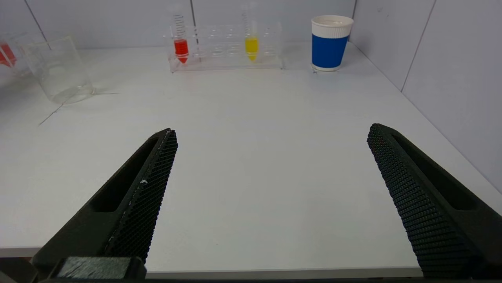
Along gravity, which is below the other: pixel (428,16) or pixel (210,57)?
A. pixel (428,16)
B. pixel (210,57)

B

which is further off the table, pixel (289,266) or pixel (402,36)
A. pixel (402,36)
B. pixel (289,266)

A

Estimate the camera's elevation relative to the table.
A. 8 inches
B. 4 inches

A

